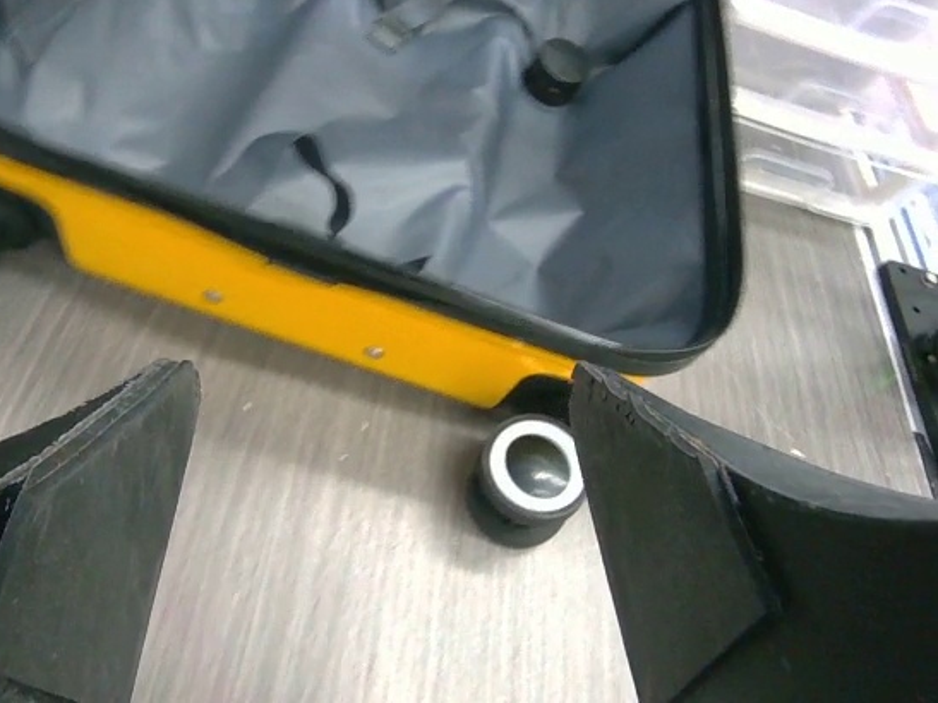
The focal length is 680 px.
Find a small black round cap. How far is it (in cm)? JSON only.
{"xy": [554, 78], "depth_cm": 53.4}
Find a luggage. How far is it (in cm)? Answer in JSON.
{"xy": [359, 120], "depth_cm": 46.6}
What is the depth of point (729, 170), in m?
0.37
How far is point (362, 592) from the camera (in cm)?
32.0
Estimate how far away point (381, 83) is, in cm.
49.8
